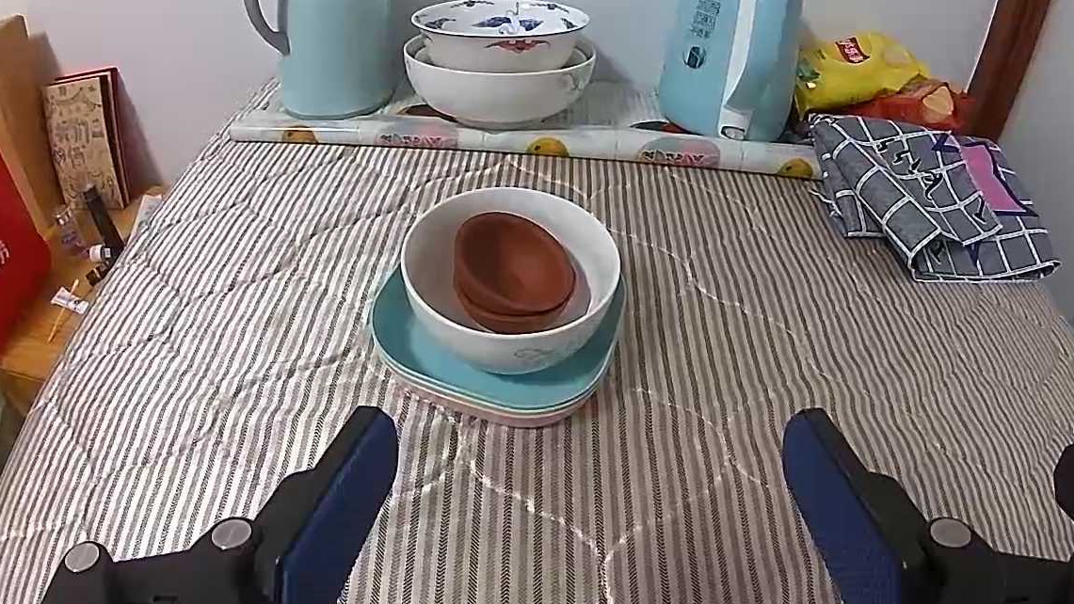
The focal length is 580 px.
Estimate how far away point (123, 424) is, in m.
0.26
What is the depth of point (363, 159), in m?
0.51
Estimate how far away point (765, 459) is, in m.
0.32
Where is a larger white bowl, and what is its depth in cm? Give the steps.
Position in the image: (497, 102)
Opposite edges: (409, 81), (585, 86)
Apparent size = sqrt((585 - 409)^2 + (86 - 81)^2) = 176 px
Real size ≈ 16.7 cm
Distance from the camera = focal length * real size / apparent size = 580 * 16.7 / 176 = 55.0 cm
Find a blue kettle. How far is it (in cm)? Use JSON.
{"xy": [335, 39], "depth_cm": 50.3}
